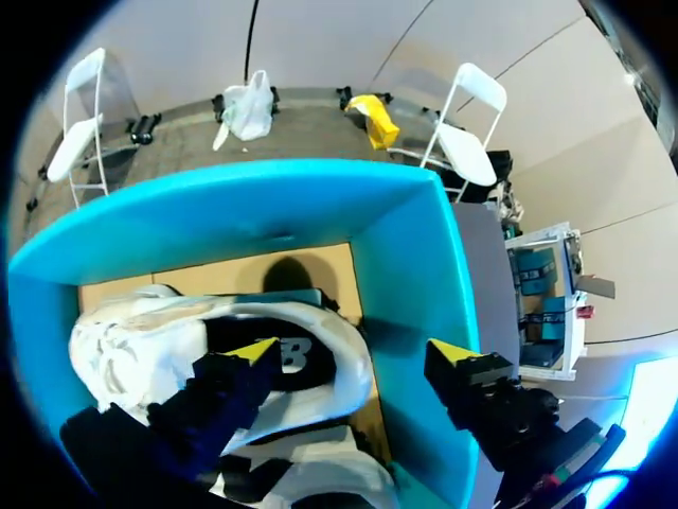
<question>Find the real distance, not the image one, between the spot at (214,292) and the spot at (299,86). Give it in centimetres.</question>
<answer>143.7</answer>
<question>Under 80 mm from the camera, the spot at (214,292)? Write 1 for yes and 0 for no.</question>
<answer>0</answer>
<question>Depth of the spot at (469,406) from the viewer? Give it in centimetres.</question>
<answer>6.1</answer>
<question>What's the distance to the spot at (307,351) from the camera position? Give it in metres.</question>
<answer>0.158</answer>
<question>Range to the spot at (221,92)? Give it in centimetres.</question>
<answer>82.9</answer>
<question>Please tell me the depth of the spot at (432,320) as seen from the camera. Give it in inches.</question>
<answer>5.0</answer>
